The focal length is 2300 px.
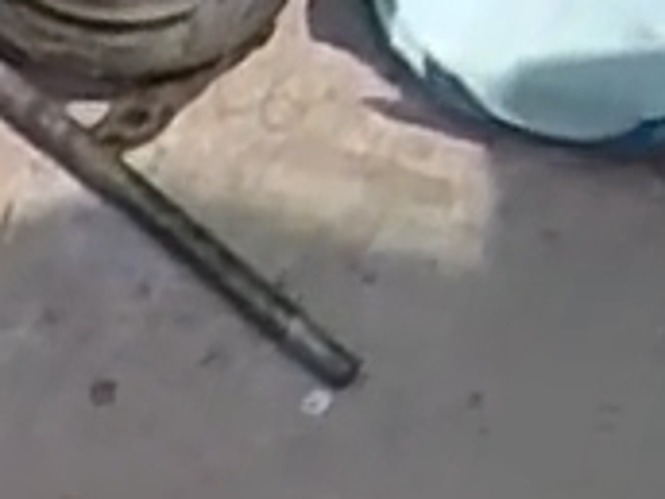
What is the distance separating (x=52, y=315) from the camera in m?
0.873

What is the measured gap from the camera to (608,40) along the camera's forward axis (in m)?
0.943

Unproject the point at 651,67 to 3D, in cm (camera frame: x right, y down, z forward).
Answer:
(13.0, -7.4, 93.2)

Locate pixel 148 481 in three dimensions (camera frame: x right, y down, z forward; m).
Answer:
(-0.066, 0.084, 0.840)

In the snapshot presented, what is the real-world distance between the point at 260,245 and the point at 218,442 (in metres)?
0.097

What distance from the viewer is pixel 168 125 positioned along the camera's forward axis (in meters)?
0.917

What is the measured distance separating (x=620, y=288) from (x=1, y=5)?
0.270 meters

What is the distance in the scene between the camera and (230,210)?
91.9cm

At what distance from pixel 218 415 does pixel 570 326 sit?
0.458 ft

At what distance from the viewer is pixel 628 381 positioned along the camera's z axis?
867mm

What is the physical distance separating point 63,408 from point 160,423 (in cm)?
3.7

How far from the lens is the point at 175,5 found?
90.5 cm

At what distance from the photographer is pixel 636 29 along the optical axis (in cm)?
94.5

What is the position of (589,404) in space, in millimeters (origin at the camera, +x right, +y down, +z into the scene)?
(96, 58, 862)

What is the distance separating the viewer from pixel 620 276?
892mm

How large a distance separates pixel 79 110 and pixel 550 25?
0.196 meters

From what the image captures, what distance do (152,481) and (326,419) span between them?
6.8 centimetres

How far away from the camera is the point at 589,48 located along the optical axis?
94.3 cm
